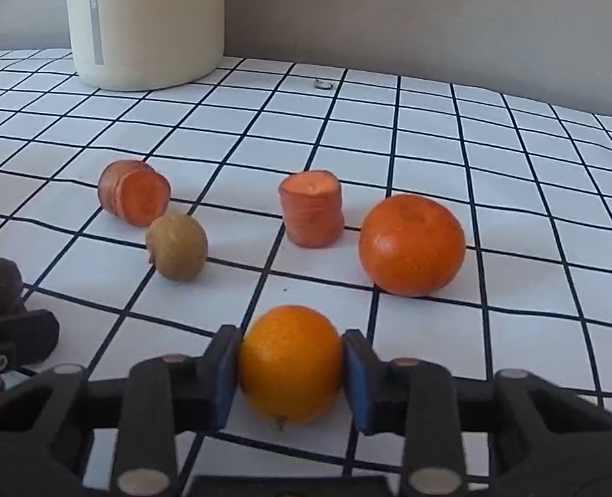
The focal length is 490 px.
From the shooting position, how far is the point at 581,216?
26.1 centimetres

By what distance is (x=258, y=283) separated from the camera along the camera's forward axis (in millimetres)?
207

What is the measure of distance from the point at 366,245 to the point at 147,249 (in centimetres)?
9.8

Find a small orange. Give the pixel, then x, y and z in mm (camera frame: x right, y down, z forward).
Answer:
(290, 364), at (-4, 30, 125)

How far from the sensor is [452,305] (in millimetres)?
201

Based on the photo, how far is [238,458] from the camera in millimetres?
143

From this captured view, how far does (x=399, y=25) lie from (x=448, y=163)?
0.19 m

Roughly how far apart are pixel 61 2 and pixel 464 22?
1.391ft

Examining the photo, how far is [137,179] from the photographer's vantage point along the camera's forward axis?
0.712 feet

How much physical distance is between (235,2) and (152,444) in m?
0.45

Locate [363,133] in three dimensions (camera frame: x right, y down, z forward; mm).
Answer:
(39, -76, 321)

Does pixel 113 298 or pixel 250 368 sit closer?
pixel 250 368

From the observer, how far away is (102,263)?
20.8 cm

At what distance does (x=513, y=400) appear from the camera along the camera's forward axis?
0.263 feet

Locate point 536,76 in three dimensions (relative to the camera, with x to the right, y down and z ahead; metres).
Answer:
(0.218, -0.159, 0.411)

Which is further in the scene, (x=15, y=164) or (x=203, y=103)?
(x=203, y=103)

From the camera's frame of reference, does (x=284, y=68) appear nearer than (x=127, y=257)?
No

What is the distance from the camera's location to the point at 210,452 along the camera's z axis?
0.14 metres
